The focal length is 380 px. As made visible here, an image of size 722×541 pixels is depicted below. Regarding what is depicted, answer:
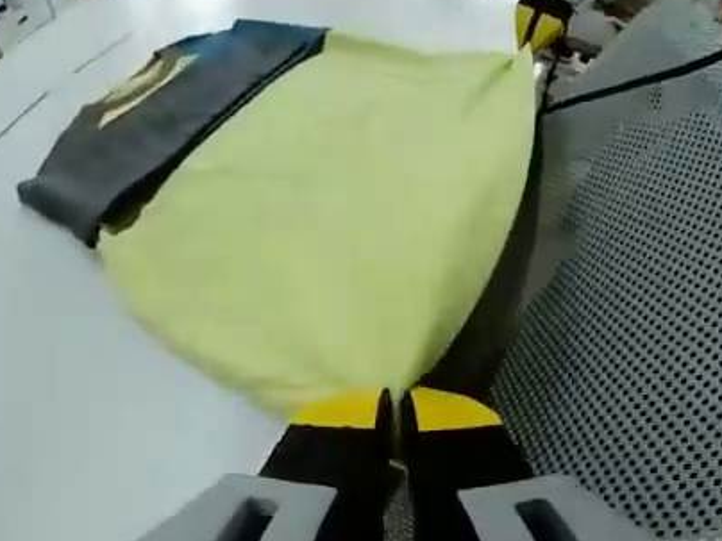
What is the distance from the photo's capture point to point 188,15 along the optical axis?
0.454 m

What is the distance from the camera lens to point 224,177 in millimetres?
245

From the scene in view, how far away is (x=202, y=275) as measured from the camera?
0.201 m

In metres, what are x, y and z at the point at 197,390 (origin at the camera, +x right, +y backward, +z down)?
(-0.083, -0.172, 0.062)

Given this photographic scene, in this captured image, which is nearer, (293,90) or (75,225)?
(75,225)

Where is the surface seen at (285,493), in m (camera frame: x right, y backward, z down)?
(-0.015, -0.063, 0.043)

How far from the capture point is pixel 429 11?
0.434 meters

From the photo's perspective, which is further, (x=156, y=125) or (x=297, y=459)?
(x=156, y=125)

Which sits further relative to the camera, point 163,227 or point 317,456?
point 163,227

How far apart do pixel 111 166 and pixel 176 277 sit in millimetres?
135

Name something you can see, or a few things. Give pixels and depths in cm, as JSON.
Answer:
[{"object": "yellow garment", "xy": [340, 204], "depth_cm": 23.1}]

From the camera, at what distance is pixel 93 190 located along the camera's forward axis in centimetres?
23.2

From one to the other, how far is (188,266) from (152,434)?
0.319 ft

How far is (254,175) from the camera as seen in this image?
0.247m

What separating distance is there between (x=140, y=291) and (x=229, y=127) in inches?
6.04

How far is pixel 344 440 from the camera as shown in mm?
88

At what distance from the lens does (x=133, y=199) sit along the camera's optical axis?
23.5cm

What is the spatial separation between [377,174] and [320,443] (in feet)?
0.635
